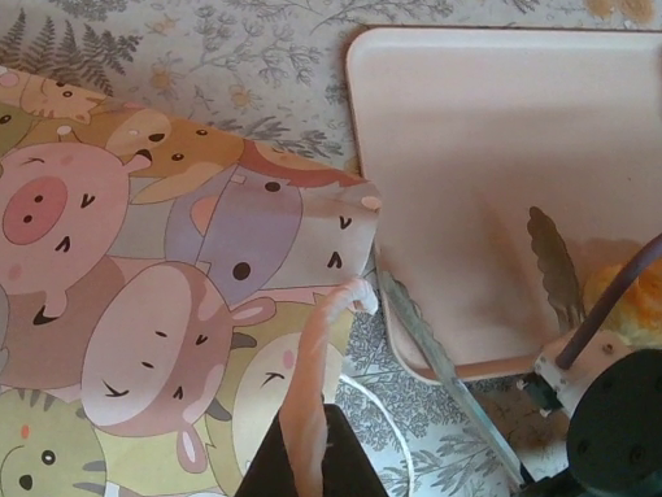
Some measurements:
Q1. How far does the point at <605, 384> sit from the point at <486, 361>, in centimeters?
A1. 16.0 cm.

Q2. Estimate the distance between the camera and the point at <486, 361>. [centimeters]
A2. 36.3 cm.

Q3. At what distance from the camera does the point at <378, 186> appear, in centimeters?
A3. 37.5 cm.

Q4. I need the actual distance from the point at <486, 286> to the point at <510, 334>, not the on-screen one. [centimeters]
A4. 3.8 cm.

Q5. what depth is the point at <510, 334> at
[centimeters]
A5. 37.3 cm.

Q6. Please give distance of the point at <499, 173> from the point at <378, 186>. [centimeters]
A6. 10.1 cm.

Q7. the depth at the point at <486, 286>, in centimeters?
A7. 37.7 cm.

Q8. How far off is the point at <605, 384> from whoever took this picture, in centimeters?
A8. 20.5 cm.

